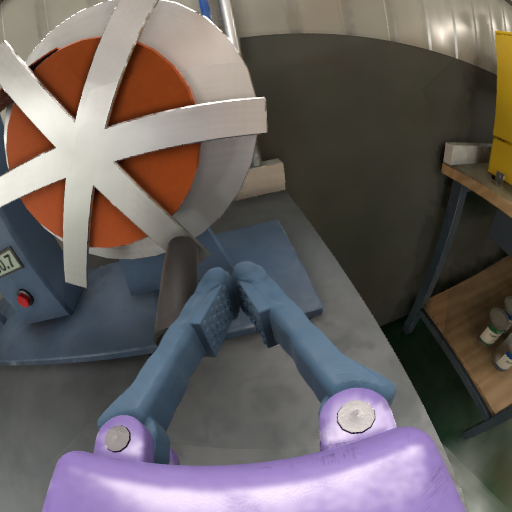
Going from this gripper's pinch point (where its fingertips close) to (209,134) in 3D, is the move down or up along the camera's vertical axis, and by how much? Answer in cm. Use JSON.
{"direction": "up", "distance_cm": 9.0}

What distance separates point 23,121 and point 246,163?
185 mm

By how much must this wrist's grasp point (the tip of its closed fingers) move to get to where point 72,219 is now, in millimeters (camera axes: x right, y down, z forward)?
(-124, -43, 11)

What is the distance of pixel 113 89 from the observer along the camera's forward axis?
0.104m

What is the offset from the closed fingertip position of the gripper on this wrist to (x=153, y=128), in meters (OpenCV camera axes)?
(-0.050, -0.093, -0.009)

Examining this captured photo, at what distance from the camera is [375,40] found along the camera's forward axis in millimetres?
351

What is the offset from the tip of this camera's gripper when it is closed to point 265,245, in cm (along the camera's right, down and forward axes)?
(2.4, -3.0, 19.1)

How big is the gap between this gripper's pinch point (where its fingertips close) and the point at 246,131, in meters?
0.093

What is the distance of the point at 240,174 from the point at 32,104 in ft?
0.582

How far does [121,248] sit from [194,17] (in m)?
0.221

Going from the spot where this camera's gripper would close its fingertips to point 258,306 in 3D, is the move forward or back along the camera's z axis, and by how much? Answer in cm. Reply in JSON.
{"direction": "back", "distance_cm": 3.8}

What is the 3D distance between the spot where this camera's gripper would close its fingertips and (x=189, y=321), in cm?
4.3

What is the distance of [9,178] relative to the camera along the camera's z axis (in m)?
0.110

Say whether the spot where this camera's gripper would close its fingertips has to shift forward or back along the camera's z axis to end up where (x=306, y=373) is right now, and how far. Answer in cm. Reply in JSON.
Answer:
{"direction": "back", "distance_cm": 6.1}

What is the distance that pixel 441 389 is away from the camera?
2.370 ft

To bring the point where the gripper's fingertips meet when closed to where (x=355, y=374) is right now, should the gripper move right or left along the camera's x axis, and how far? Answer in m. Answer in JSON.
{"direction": "right", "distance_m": 0.039}

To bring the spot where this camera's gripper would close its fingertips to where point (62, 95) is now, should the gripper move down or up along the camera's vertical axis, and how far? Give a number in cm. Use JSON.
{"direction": "up", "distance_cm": 11.9}

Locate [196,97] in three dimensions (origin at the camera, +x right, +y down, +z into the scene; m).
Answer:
(-0.046, -0.123, 0.160)

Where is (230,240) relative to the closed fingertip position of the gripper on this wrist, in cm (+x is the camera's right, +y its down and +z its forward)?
(-2.5, -3.9, 21.4)

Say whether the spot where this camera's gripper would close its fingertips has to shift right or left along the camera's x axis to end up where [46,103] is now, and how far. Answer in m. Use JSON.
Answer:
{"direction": "left", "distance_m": 0.121}
